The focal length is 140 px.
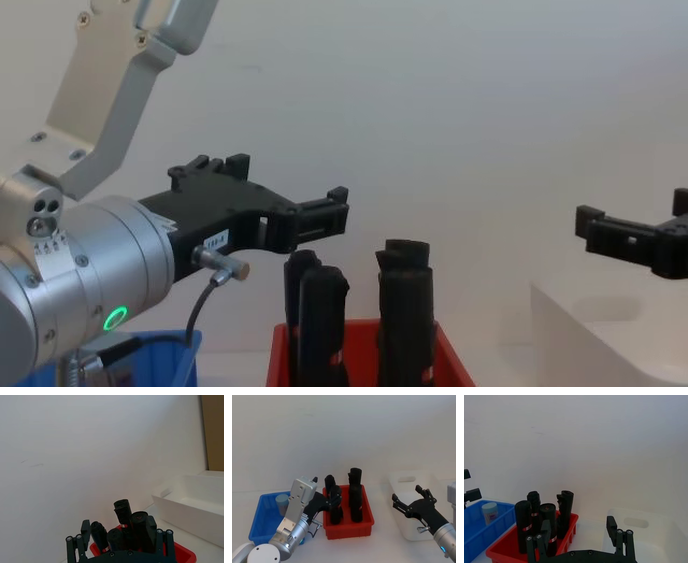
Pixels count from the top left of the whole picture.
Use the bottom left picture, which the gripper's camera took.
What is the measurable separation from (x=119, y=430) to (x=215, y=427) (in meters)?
0.536

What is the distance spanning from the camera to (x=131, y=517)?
337mm

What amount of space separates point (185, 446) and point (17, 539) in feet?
2.702

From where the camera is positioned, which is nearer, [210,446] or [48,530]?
[48,530]

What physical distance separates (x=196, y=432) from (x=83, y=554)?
2.794ft

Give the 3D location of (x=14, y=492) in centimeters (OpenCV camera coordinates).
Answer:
(-29.1, 4.6, 40.3)

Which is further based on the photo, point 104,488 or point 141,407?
point 141,407

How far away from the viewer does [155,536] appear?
0.513ft

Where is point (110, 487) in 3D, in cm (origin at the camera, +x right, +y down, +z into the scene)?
(-0.6, 4.2, 55.1)

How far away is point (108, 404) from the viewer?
0.512 m

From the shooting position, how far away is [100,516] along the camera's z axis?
543 millimetres

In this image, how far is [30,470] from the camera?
1.373ft

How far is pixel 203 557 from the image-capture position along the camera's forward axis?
1.171 feet

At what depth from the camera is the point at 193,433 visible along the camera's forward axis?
745mm

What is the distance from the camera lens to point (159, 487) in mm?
557

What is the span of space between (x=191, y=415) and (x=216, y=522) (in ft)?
1.991
